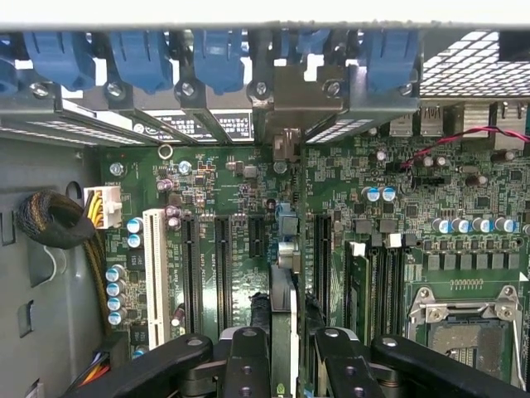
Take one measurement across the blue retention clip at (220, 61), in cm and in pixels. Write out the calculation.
Real span ≈ 1.1 cm
Opposite edges: (194, 62), (241, 61)
Apparent span = √((241 − 194)² + (62 − 61)²) = 47 px
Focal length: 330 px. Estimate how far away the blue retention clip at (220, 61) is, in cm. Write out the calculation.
Distance = focal length × real span / apparent span = 330 × 1.1 / 47 = 7.7 cm
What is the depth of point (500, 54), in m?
0.08
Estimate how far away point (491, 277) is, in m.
0.21
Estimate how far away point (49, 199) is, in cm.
14.7
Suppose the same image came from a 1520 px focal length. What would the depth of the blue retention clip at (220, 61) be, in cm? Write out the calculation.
Distance = focal length × real span / apparent span = 1520 × 1.1 / 47 = 35.6 cm
